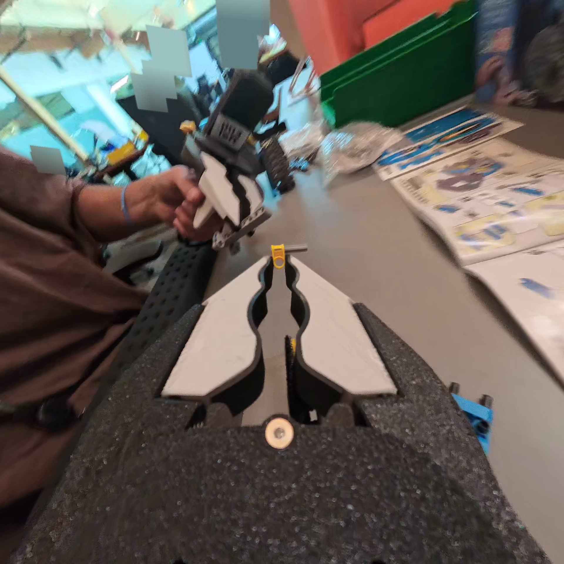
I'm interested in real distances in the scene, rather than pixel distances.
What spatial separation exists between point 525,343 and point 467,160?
24.8 centimetres

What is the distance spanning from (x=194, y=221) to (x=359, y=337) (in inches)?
8.57

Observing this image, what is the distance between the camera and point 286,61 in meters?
2.282

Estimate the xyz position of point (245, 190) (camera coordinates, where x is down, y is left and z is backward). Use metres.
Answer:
(-0.094, 0.037, -0.242)

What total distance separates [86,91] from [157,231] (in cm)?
571.5

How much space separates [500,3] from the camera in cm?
28.6

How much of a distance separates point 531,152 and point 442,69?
232 millimetres

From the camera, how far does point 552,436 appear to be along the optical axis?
0.413 ft

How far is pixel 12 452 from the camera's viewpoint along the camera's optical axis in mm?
224

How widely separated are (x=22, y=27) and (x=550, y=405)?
7216mm

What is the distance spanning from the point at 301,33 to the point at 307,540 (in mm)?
1073

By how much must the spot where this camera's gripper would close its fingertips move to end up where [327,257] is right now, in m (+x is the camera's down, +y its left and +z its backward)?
(-0.015, -0.056, -0.136)

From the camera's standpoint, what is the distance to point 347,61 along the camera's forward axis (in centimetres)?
51.9

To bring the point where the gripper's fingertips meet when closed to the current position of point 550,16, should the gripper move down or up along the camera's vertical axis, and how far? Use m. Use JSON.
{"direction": "up", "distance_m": 0.266}

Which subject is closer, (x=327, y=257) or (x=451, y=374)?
(x=451, y=374)

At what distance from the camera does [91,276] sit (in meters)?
0.349

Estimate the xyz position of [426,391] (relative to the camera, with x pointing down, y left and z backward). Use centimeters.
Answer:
(2.9, -3.9, -6.4)

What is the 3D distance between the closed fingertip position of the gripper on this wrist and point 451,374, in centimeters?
14.1

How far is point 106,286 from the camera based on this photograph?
14.30 inches

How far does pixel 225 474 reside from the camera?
0.149 ft

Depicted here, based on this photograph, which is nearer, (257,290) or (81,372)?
(257,290)

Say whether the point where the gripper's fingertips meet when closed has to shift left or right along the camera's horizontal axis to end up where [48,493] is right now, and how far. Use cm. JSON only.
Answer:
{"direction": "left", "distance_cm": 20.0}

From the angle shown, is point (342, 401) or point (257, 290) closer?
point (342, 401)

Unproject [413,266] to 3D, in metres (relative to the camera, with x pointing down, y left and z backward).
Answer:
(-0.015, -0.128, -0.230)

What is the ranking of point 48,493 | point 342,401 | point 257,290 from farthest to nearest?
point 48,493 → point 257,290 → point 342,401

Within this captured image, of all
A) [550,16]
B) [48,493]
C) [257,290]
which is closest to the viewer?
[257,290]

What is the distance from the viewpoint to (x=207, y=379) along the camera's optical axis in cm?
6.7
